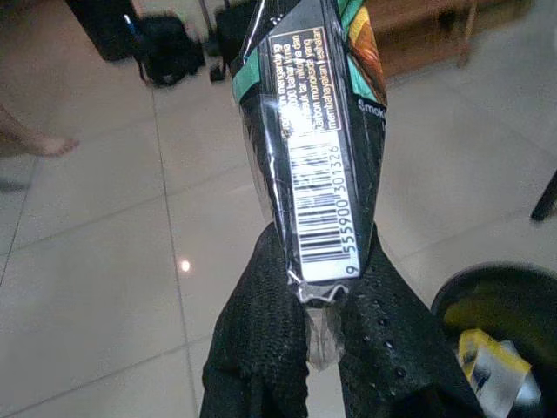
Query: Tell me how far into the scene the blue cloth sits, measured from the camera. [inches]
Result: not in view
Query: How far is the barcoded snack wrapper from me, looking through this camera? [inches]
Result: 2.9 inches
